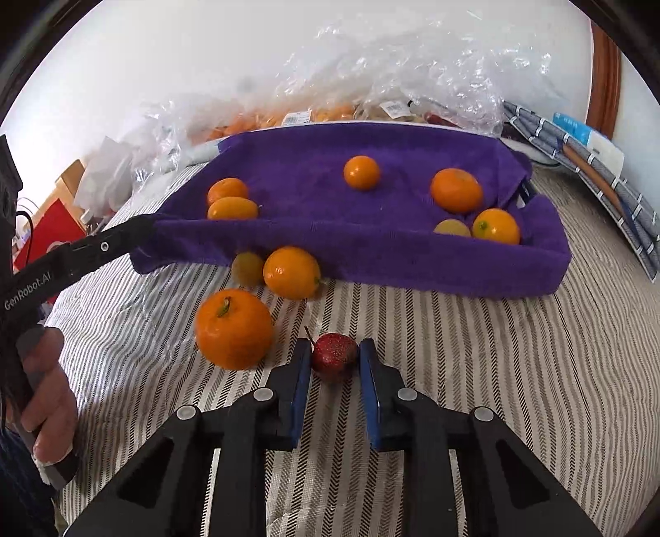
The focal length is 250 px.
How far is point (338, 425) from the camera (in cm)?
10.5
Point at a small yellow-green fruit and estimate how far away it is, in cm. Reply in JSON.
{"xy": [246, 268], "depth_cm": 15.4}
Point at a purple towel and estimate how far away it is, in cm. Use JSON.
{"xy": [406, 182], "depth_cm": 21.5}
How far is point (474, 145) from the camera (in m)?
0.23
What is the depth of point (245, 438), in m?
0.06
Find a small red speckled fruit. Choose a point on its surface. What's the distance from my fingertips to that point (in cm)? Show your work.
Where the fingertips would meet: at (336, 350), depth ≈ 12.9 cm
Small red speckled fruit: at (333, 356), depth ≈ 10.9 cm
Forward = object depth - fingertip depth = 10.9 - 12.9 = -2.0 cm
Right of the fingertips ≈ -0.1 cm
Down from the fingertips ≈ -0.3 cm
Distance = √(forward² + right² + down²) = √((-2.0)² + (-0.1)² + (-0.3)²) = 2.0 cm
